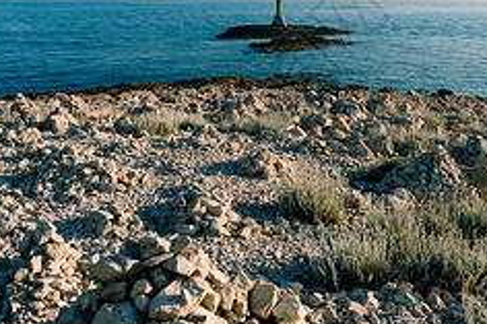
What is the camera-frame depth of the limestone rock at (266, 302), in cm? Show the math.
Edges: (270, 283), (254, 315)
Actual size parallel to the image plane ≈ 28.1 cm
Size in pixels = √((270 − 254)² + (315 − 283)²) = 36 px
Focal length ≈ 450 px
Distance = focal length × actual size ÷ size in pixels = 450 × 28.1 ÷ 36 = 351.2 cm
